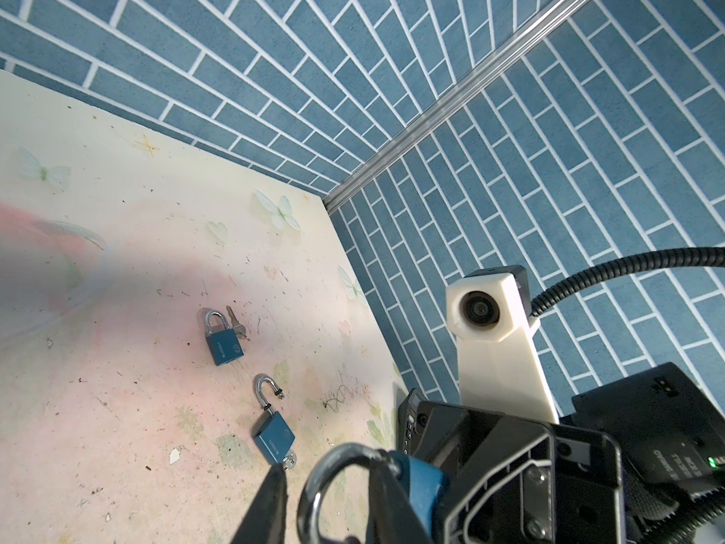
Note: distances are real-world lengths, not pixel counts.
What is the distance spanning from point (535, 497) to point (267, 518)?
0.416 ft

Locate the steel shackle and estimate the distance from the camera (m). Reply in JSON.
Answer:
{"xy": [316, 490], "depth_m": 0.071}

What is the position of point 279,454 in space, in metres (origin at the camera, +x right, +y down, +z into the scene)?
(-0.096, 0.197, 0.327)

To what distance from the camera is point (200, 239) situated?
400 millimetres

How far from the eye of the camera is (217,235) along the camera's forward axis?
1.409 feet

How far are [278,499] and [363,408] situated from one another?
493 millimetres

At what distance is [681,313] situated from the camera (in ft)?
1.927

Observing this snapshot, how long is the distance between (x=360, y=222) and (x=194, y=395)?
2.082 feet

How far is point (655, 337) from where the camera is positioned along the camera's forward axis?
23.61 inches

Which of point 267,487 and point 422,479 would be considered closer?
point 267,487

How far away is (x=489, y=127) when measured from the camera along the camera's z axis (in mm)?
722

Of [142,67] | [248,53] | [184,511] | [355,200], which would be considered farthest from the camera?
[355,200]

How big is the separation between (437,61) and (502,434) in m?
0.663

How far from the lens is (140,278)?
0.990 ft

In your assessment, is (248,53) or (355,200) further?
(355,200)

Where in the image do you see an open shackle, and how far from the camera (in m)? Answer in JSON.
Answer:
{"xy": [258, 392], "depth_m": 0.355}

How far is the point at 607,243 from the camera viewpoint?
24.86 inches

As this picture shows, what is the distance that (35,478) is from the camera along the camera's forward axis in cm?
17.2

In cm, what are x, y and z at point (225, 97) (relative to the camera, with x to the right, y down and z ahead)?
(-20.8, -24.2, 45.5)
